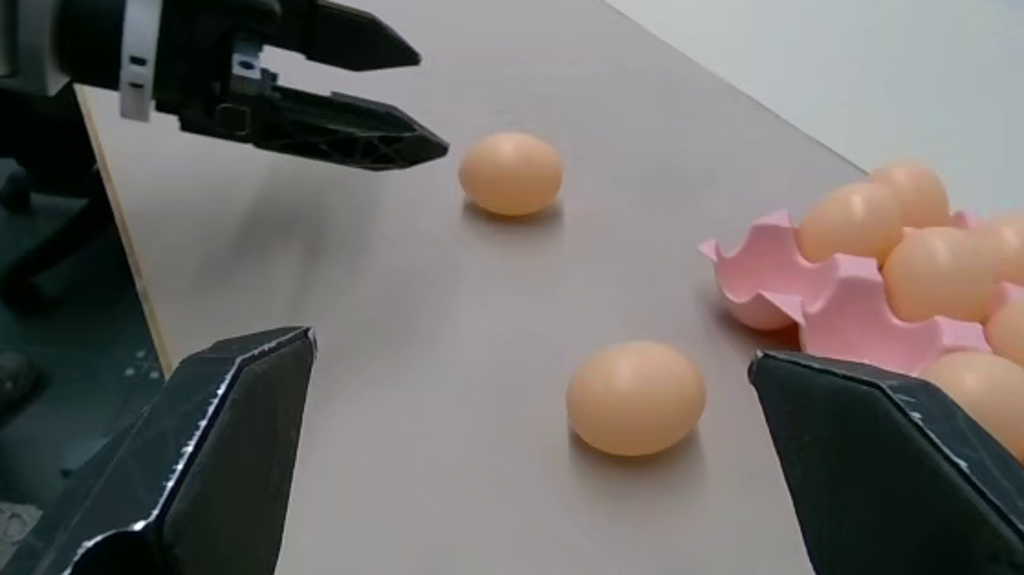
Q: depth of the pink moulded egg carton at [843, 292]
(in meters)
A: 0.286
Q: Please work out how wide the smooth tan egg at [634, 398] is. (in meters)
A: 0.046
Q: How long would a straight line from the smooth tan egg at [634, 398] to the pink moulded egg carton at [843, 292] be (meters)?
A: 0.112
